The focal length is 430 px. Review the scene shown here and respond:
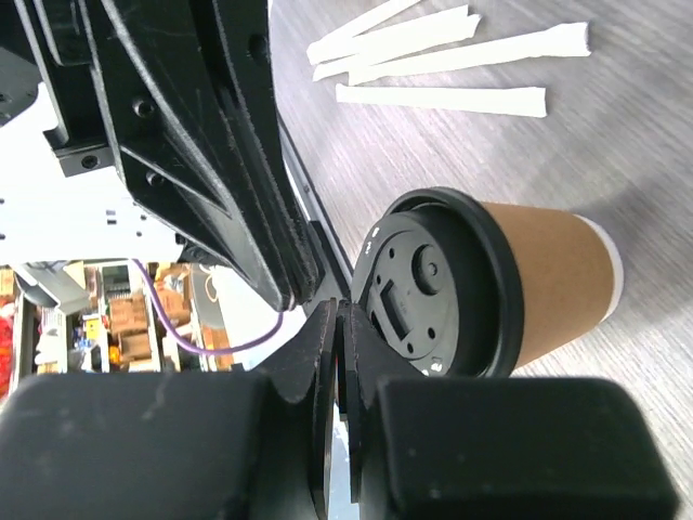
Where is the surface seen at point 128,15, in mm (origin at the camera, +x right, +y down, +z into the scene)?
(-56, -62, 107)

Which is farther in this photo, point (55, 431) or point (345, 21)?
point (345, 21)

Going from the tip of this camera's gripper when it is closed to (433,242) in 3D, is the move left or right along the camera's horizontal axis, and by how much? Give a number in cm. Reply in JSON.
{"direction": "right", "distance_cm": 3.3}

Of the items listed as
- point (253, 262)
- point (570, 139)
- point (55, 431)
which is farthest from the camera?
point (570, 139)

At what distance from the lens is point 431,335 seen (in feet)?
0.53

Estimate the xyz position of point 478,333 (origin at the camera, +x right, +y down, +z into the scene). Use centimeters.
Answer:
(4.4, 2.5, 14.4)

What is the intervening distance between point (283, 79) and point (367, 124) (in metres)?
0.23

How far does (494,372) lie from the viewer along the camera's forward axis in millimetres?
147

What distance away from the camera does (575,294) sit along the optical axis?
16.7cm

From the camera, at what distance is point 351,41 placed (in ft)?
1.24

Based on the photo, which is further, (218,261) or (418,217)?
(218,261)

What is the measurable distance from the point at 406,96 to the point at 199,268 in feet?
4.37

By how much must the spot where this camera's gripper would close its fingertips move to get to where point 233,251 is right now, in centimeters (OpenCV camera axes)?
(-3.8, -2.1, 0.3)

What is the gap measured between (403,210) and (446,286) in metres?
0.05

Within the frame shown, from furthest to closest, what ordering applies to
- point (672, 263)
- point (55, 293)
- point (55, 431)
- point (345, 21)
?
1. point (55, 293)
2. point (345, 21)
3. point (672, 263)
4. point (55, 431)

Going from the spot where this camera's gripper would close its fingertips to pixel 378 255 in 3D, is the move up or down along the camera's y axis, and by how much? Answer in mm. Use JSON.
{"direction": "up", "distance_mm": 20}

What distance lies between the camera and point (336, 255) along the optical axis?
0.48m

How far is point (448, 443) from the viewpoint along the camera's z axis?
1.28 inches

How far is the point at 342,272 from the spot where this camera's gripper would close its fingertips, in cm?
32.3

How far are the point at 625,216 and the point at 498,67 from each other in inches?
4.43

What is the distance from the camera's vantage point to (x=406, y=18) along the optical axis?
0.31 meters

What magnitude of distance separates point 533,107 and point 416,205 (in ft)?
0.33

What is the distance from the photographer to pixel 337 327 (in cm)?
12.6

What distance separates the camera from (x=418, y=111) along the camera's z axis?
1.018 ft

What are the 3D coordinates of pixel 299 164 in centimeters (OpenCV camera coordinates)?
(-6.0, -11.8, 52.5)

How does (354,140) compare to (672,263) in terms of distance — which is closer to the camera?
(672,263)

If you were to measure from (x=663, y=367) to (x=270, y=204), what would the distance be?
7.10 inches
